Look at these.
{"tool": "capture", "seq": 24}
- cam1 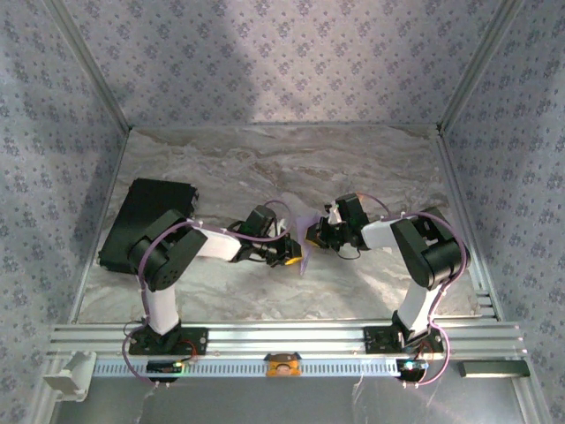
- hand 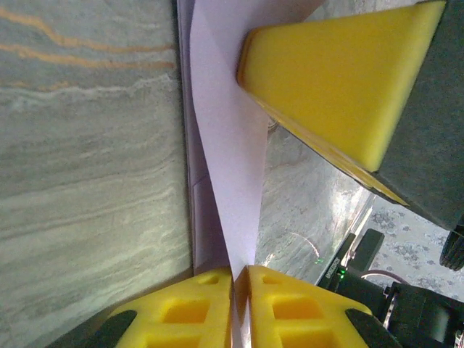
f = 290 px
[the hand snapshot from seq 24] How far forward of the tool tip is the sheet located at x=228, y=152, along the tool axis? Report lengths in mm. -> 8 millimetres
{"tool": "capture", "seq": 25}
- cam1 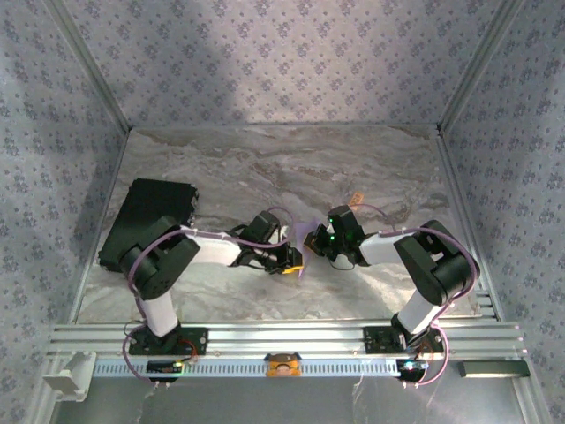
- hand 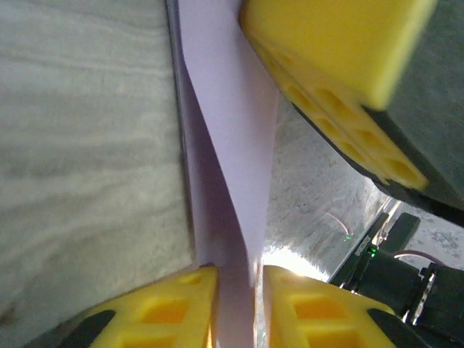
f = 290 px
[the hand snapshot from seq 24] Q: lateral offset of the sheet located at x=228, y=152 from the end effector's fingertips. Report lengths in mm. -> left 3 millimetres
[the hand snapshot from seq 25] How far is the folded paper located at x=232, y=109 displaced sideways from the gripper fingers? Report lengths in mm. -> left 2 millimetres
